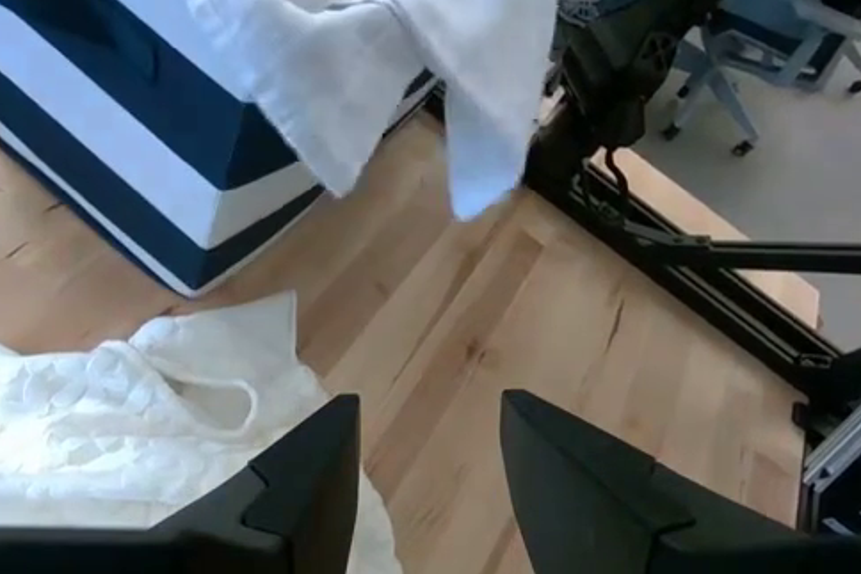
Prompt: Side of the white cloth @ (326,50) with respect to the end effector: left or right?
Response: left

Prompt: Side of the white garment @ (89,438) with respect to the end effector: left or right?
Response: left

Prompt: How far back from the lens is the white cloth @ (326,50) (inches)?
Response: 8.2 inches

Prompt: Would the hand remain short of the white garment @ (89,438) following a 10 inches forward move along its axis? Answer yes or no.
Response: no

